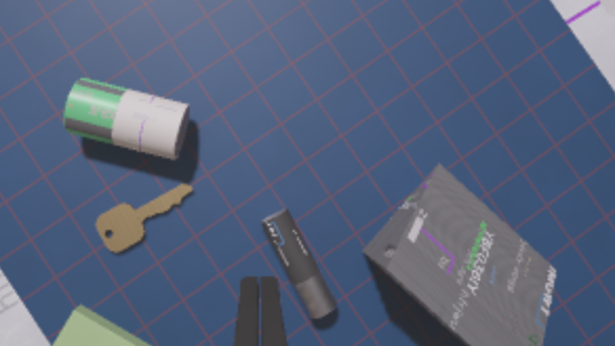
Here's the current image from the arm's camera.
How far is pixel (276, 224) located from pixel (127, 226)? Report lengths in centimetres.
7.1
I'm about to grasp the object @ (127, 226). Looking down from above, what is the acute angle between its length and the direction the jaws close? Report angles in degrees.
28
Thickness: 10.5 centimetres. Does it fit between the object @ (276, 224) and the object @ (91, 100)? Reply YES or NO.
NO
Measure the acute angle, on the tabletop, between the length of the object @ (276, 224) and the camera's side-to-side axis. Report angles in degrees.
62
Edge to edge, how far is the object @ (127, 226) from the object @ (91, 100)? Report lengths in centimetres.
1.4
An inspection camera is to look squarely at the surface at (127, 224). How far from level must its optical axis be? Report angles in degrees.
89
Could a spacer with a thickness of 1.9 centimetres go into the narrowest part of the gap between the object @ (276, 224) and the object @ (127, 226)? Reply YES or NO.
YES
